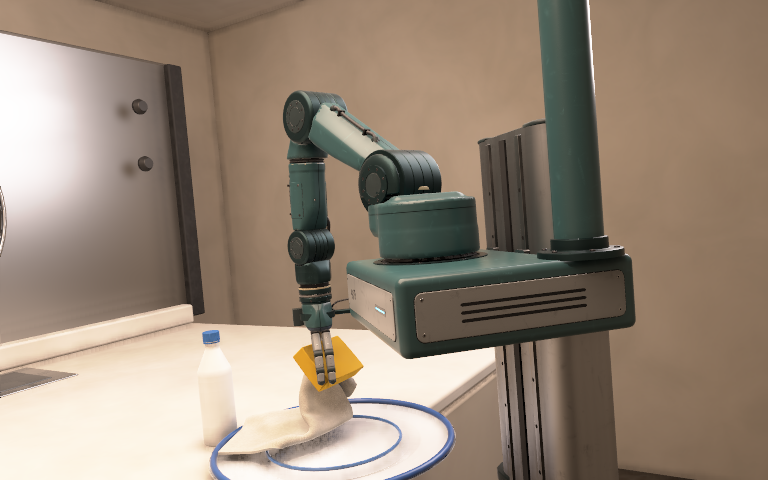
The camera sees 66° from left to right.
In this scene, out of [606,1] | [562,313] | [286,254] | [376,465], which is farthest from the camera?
[286,254]

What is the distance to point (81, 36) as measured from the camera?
318.0cm

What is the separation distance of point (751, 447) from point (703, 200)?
1068 millimetres

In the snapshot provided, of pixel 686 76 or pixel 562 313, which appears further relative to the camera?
pixel 686 76

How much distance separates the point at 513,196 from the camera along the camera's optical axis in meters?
0.760

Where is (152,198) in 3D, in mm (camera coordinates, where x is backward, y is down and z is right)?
(-2719, -192, -1070)

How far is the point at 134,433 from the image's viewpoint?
1252 mm

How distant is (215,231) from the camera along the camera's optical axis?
3.924 metres

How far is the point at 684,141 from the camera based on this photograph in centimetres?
253.4

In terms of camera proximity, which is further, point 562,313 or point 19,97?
point 19,97

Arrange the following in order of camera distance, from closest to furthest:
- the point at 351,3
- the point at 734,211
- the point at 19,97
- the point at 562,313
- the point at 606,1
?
the point at 562,313 → the point at 19,97 → the point at 734,211 → the point at 606,1 → the point at 351,3

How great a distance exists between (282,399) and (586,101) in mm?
1058

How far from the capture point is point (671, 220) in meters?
2.586

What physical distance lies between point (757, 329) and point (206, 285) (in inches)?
120.01

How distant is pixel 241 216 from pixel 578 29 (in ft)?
11.533

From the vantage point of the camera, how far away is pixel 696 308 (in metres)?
2.563

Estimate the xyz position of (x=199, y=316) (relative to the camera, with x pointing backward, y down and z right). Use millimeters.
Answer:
(-3776, 491, -1184)

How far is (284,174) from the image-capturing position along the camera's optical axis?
3.700 meters

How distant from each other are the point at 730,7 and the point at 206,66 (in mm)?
3018

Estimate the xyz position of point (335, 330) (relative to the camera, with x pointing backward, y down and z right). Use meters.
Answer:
(-2.202, 0.339, -0.182)

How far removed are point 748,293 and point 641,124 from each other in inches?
33.20

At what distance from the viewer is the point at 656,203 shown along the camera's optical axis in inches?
102.80

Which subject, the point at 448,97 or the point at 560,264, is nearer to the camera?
the point at 560,264
